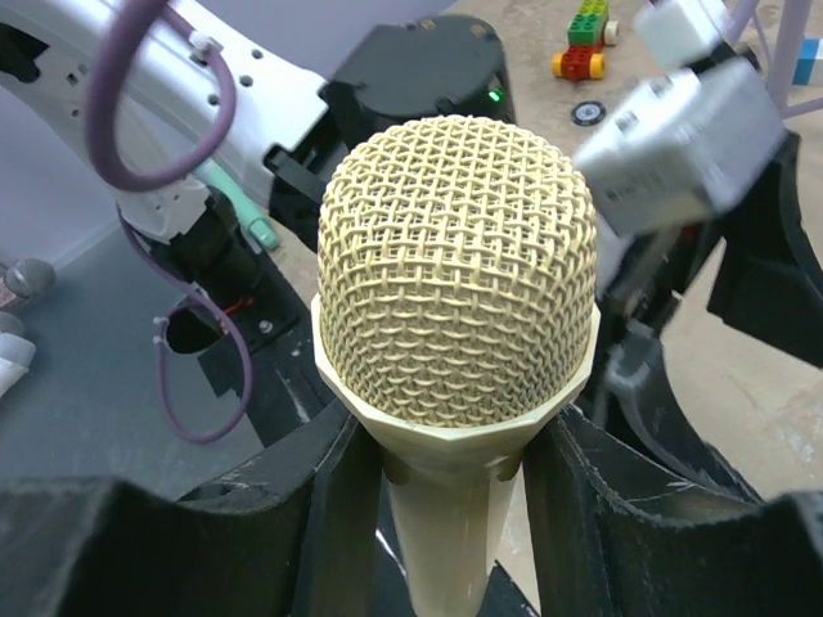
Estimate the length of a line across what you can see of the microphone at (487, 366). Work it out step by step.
Actual span ≈ 4.4 cm
Edges: (318, 366), (590, 366)
Apparent span = 590 − 318 = 272 px
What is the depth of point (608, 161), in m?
0.15
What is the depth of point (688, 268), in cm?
22.2
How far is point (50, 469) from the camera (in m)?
0.58
